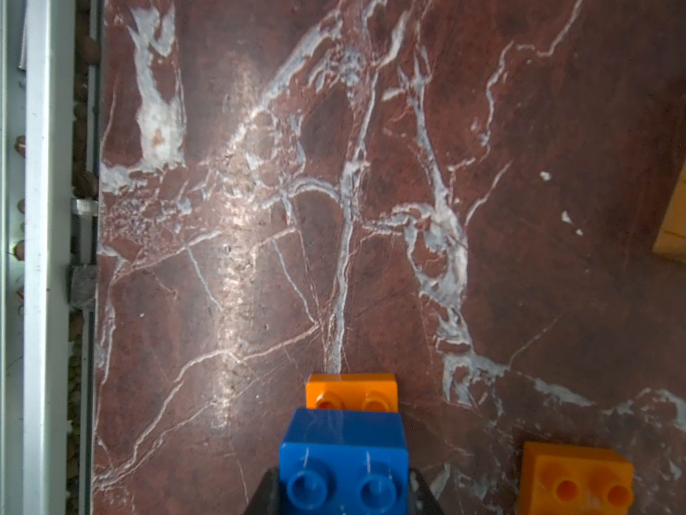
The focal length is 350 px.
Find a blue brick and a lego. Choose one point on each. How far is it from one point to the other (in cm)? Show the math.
Blue brick: pixel (343, 451), depth ~ 8.5 cm
Lego: pixel (366, 390), depth ~ 11.9 cm
Difference across the image ~ 1.0 cm
Depth difference = 11.9 - 8.5 = 3.4 cm
Total distance = sqrt(difference across the image**2 + depth difference**2) = sqrt(1.0**2 + 3.4**2) = 3.5 cm
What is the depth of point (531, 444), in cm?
12.5
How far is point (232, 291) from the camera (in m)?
0.130
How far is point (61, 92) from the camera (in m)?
0.132
